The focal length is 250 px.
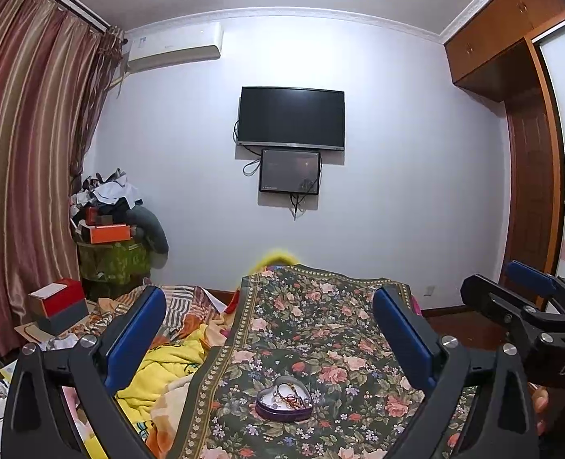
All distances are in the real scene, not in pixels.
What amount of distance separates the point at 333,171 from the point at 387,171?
1.323ft

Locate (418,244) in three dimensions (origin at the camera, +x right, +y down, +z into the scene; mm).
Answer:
(1039, 121, 1708)

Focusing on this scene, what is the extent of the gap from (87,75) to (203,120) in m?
1.16

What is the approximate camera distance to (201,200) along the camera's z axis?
1.69 metres

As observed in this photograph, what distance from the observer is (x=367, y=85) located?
155.6cm

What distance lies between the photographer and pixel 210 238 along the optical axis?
173.0 cm

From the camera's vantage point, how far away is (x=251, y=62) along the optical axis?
1.55m

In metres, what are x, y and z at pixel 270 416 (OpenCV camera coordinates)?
(-0.016, 0.319, 0.336)

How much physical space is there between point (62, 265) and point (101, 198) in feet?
1.82

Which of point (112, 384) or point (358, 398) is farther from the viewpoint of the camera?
point (358, 398)

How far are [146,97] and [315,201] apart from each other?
1593mm

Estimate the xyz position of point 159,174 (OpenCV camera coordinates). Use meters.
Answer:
(-0.915, -0.403, 1.667)

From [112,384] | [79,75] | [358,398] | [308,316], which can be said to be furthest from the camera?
[79,75]

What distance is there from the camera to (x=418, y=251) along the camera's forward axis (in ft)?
5.63

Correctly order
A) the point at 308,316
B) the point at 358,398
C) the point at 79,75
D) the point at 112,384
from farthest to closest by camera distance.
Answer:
the point at 79,75 → the point at 308,316 → the point at 358,398 → the point at 112,384

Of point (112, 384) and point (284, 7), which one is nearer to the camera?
point (112, 384)

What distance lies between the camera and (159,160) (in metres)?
1.65

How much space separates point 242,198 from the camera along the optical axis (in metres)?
1.69

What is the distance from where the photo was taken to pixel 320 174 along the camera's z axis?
165.3cm

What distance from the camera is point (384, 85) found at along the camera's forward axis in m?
1.55

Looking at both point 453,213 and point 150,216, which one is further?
point 453,213

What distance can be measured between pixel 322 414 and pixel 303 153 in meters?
1.46

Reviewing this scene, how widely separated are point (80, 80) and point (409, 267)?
302.1 cm
